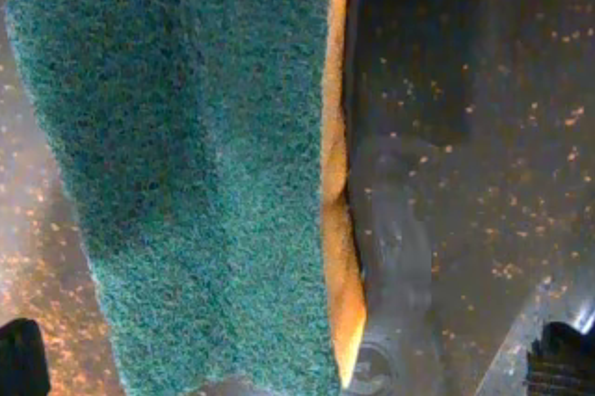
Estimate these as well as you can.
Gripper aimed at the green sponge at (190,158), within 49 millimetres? Yes.
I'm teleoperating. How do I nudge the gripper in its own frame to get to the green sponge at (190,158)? 16 millimetres left, then 22 millimetres up, then 25 millimetres forward.
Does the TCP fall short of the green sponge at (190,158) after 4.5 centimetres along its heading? No.
